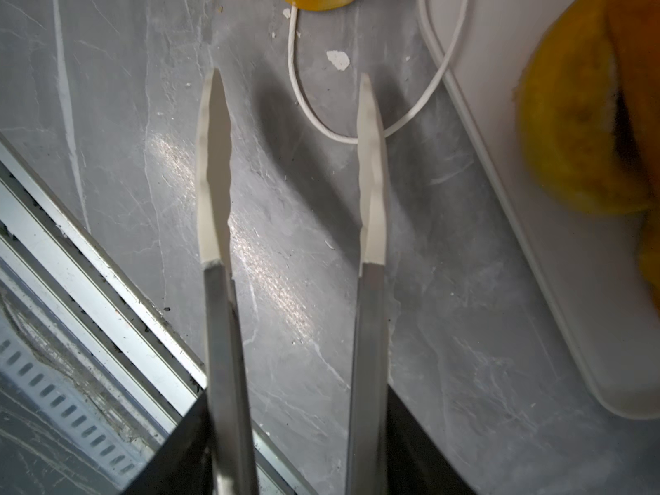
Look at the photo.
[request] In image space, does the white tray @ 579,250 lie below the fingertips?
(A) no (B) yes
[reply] A
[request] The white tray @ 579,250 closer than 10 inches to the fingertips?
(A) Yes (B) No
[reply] A
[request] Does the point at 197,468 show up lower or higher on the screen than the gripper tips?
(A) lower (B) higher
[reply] A
